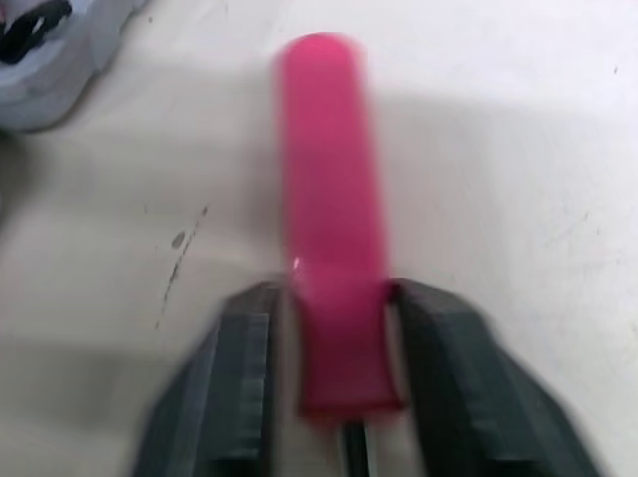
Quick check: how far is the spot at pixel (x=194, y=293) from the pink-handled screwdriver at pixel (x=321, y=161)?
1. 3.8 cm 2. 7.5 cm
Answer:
1
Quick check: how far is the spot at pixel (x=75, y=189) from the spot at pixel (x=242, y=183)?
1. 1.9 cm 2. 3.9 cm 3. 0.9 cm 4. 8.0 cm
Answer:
2
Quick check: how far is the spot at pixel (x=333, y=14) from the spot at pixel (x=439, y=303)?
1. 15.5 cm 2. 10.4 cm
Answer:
2
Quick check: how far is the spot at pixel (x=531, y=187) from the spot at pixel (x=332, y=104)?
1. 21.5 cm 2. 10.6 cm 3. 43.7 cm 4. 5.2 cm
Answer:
4
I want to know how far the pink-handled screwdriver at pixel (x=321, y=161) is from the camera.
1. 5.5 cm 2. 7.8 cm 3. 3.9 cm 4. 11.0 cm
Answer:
4
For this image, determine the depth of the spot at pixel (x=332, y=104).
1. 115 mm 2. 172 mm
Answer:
1
